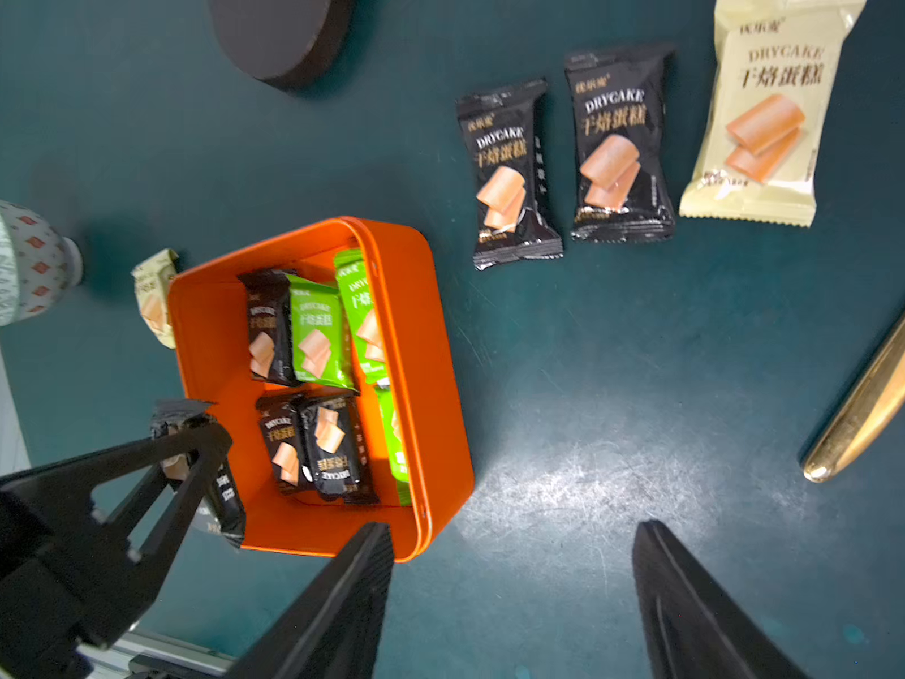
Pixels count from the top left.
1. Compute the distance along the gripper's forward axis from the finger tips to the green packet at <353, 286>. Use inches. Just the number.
6
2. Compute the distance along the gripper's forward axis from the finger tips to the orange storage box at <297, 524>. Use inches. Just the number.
5
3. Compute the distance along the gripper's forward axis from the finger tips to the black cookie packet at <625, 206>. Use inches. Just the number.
5
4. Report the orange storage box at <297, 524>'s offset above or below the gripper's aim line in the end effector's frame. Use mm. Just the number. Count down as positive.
159
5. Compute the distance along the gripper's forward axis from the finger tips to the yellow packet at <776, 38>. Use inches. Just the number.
5
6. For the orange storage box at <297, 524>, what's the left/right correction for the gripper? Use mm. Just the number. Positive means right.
-156
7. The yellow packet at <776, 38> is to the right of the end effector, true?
Yes.
